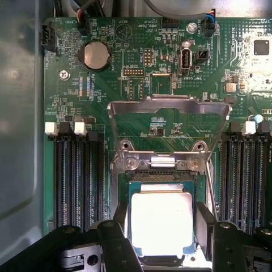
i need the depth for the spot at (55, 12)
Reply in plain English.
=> The depth at the spot at (55, 12) is 18.2 cm.
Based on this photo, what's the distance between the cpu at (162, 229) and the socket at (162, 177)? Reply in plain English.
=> The direct distance between the cpu at (162, 229) and the socket at (162, 177) works out to 3.6 cm.
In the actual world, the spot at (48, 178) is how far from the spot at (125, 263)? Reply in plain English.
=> A straight line from the spot at (48, 178) to the spot at (125, 263) would be 11.4 cm long.
